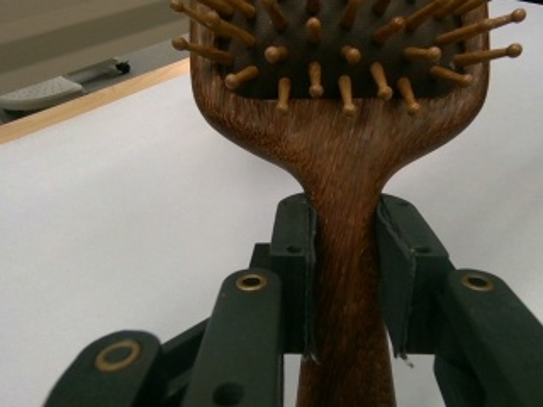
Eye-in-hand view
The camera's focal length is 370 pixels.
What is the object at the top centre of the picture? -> A wooden hairbrush
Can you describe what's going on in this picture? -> A dark gripper has its two fingers on either side of the handle of a brown wooden hairbrush with wooden bristles. Below them is a plain white surface with a light wooden edge, and part of a room shows in the upper left corner.
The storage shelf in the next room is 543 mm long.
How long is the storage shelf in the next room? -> The storage shelf in the next room is 543 mm long.
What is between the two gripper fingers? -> The hairbrush's handle
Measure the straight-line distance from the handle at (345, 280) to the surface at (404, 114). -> 0.041 m
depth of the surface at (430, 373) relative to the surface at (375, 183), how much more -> 0.068 m
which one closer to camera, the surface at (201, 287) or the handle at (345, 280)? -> the handle at (345, 280)
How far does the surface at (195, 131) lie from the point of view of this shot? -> 0.331 m
